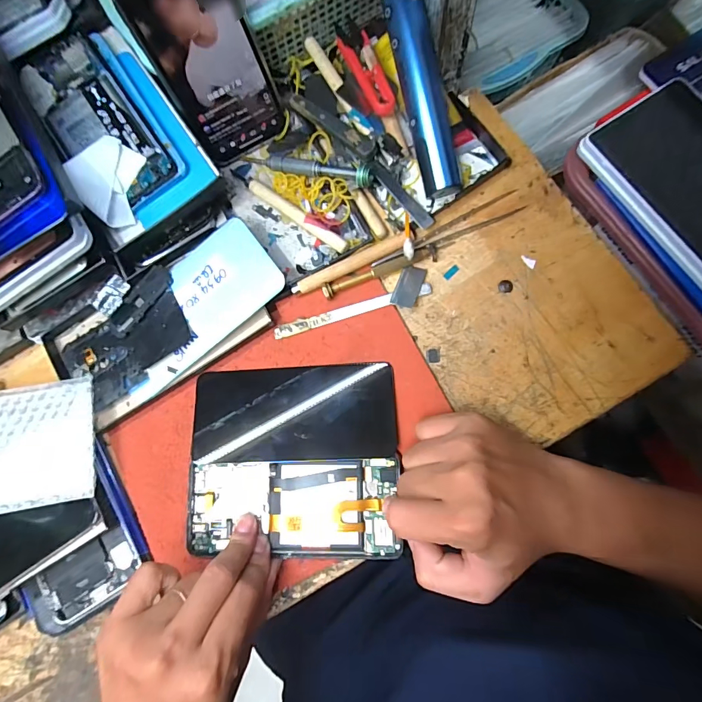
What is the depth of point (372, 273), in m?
0.322
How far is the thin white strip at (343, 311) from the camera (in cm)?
33.1
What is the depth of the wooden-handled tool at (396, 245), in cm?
33.2
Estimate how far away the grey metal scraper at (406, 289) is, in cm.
33.0
